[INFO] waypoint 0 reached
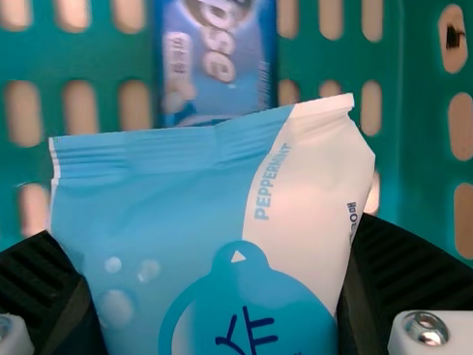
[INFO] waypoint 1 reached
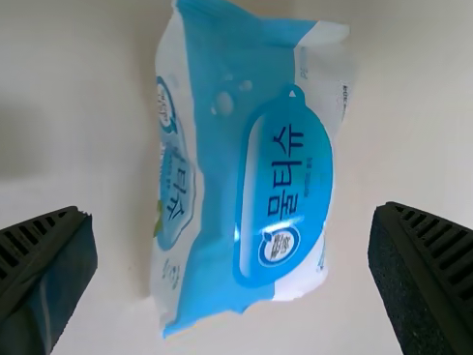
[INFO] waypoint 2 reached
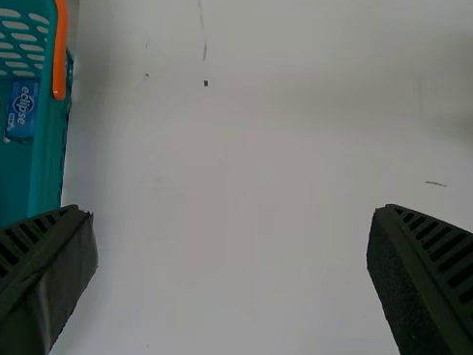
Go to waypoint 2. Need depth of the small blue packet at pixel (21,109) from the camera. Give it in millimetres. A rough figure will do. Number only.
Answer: 483
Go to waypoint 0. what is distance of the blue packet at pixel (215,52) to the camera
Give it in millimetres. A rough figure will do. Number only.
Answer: 113
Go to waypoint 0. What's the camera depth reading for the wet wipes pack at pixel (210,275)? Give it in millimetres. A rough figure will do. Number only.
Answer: 83
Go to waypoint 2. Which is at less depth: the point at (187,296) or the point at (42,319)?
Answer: point at (42,319)
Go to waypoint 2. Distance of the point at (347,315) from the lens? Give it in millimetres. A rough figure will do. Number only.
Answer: 349
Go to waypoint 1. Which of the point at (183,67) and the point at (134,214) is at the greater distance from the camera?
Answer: point at (134,214)
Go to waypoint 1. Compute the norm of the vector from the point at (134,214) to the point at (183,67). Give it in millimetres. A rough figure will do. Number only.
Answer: 78
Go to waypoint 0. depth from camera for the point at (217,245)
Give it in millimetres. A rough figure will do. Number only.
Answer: 84
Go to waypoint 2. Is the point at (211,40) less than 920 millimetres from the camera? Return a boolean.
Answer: true
